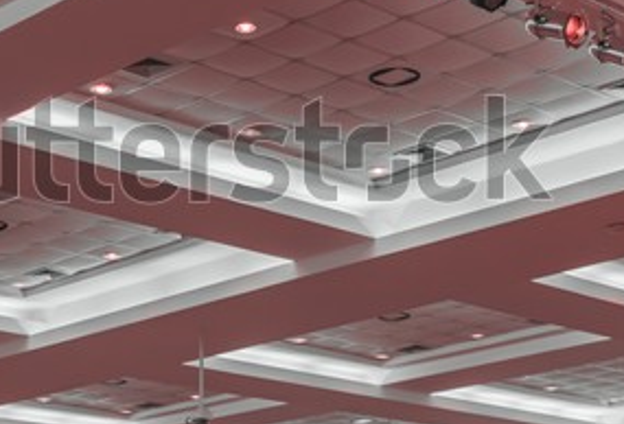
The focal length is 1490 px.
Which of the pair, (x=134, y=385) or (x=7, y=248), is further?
(x=134, y=385)

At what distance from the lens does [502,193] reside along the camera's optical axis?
37.3 feet

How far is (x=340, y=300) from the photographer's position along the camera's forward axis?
43.2ft

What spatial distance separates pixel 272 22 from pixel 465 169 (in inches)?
118

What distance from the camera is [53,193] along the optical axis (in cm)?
1051

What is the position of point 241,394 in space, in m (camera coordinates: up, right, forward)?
(-2.12, -0.81, 17.39)

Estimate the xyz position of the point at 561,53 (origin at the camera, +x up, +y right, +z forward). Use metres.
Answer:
(1.03, 1.61, 9.84)

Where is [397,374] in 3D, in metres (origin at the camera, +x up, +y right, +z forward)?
(-1.91, 0.99, 17.76)

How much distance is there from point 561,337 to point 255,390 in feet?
11.4

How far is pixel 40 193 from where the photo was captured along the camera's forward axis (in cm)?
1048

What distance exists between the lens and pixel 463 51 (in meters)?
9.70

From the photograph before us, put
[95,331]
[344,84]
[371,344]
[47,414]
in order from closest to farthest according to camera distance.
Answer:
[344,84] < [95,331] < [371,344] < [47,414]

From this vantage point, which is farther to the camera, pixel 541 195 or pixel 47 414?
pixel 47 414

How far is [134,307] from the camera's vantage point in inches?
542

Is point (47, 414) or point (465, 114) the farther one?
point (47, 414)

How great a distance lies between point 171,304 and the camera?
13.4 m

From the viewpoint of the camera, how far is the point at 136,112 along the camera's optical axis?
1036cm

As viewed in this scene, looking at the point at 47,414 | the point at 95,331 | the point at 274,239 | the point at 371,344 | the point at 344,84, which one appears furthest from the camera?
the point at 47,414

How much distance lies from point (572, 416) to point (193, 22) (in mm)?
13780

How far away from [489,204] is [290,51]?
8.49ft

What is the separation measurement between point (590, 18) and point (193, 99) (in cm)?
314

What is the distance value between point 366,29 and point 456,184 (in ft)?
8.94

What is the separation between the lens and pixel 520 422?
2006cm
